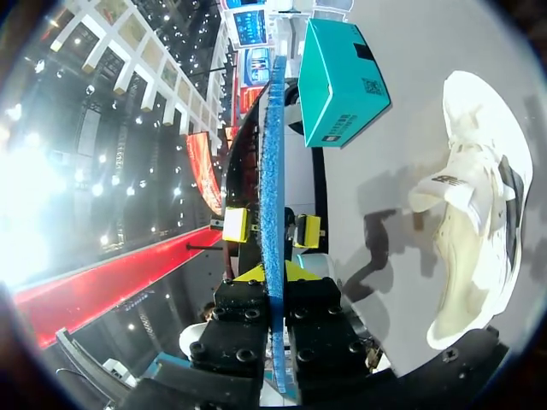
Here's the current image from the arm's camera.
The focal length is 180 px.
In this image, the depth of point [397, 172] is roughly 32.4 cm.
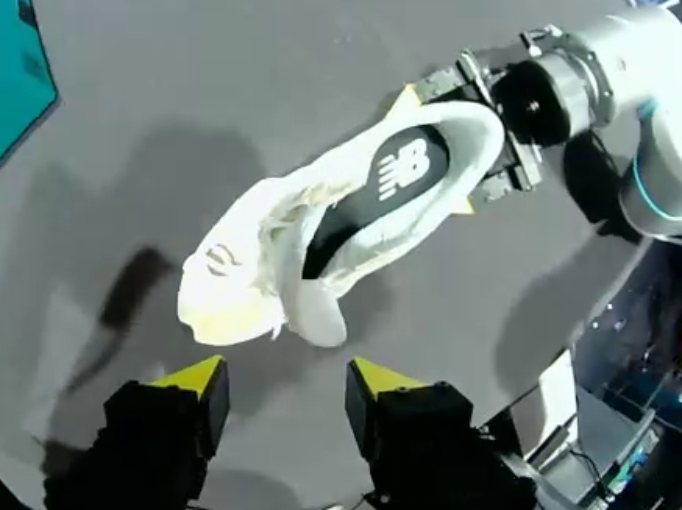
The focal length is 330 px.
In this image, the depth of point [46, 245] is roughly 25.2 cm.
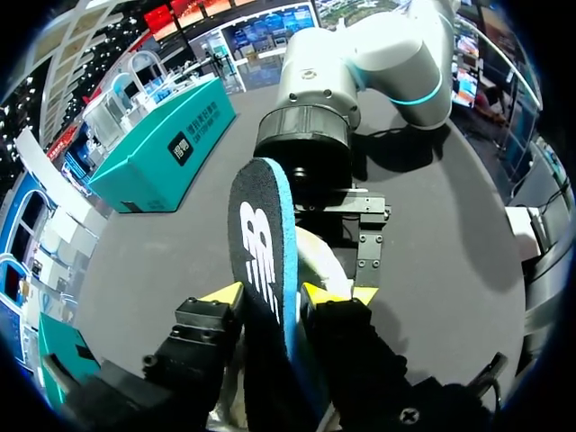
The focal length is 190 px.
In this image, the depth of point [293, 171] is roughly 11.8 cm.
